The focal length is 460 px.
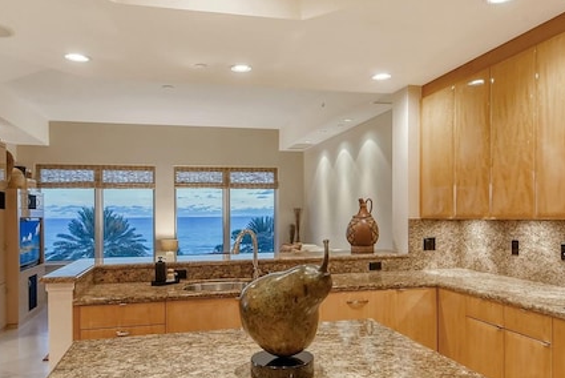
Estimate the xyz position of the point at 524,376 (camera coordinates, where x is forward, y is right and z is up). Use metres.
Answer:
(2.43, 1.31, -1.01)

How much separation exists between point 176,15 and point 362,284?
204 centimetres

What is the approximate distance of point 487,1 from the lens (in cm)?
238

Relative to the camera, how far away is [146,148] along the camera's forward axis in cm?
790

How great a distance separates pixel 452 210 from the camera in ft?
11.4

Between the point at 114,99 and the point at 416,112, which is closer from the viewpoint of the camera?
the point at 416,112

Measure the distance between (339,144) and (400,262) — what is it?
11.2 ft

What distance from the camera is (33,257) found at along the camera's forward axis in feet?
20.8

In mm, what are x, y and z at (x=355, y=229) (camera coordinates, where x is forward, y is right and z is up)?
(3851, 615, -348)

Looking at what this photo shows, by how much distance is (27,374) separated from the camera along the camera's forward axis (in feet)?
12.7

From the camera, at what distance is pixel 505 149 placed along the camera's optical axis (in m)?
2.98

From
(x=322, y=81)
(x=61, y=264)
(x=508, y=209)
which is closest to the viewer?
(x=508, y=209)

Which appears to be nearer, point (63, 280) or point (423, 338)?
point (63, 280)

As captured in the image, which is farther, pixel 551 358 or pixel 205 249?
pixel 205 249

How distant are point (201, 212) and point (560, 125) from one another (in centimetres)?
645

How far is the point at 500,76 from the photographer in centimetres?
303

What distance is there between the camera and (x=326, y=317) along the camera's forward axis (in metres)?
3.03

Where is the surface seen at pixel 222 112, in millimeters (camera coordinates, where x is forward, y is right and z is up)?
(7087, -922, 1159)

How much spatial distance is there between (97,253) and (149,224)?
102 centimetres

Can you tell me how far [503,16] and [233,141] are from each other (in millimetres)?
6099

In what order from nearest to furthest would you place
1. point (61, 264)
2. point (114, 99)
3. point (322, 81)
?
1. point (322, 81)
2. point (114, 99)
3. point (61, 264)

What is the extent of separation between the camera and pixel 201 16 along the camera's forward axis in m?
2.42

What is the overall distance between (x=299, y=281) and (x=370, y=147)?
15.7 ft
